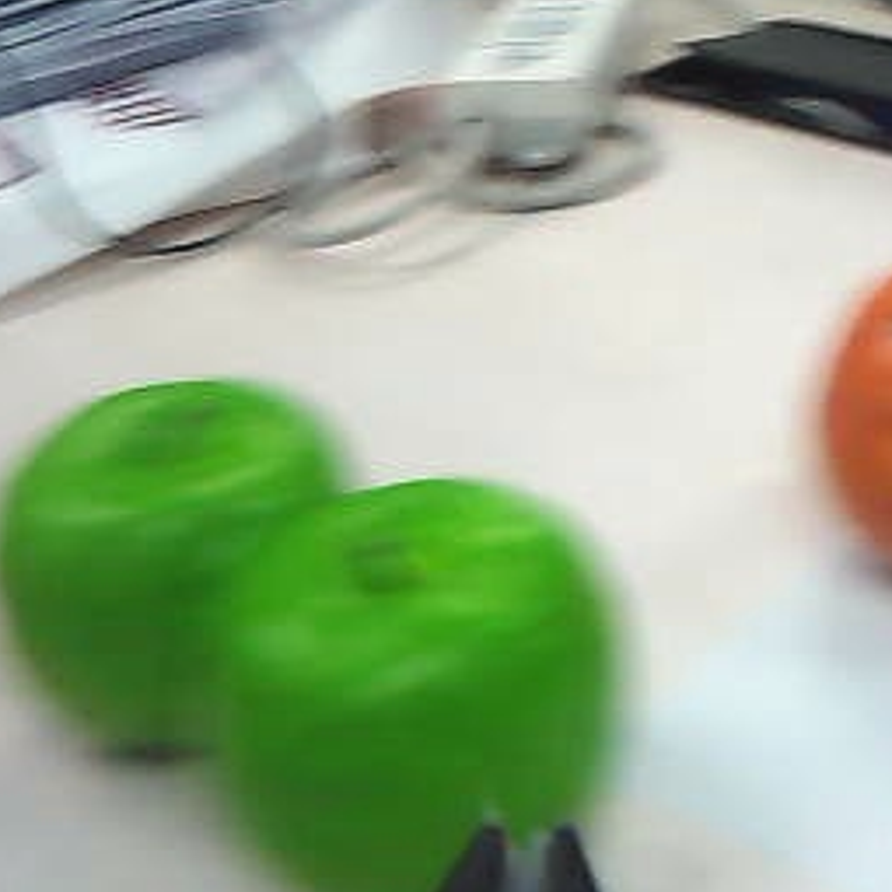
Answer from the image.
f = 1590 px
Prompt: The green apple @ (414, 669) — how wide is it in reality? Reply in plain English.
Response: I'd estimate 7.5 cm.

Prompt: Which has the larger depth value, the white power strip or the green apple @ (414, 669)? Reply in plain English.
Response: The white power strip, it's more distant.

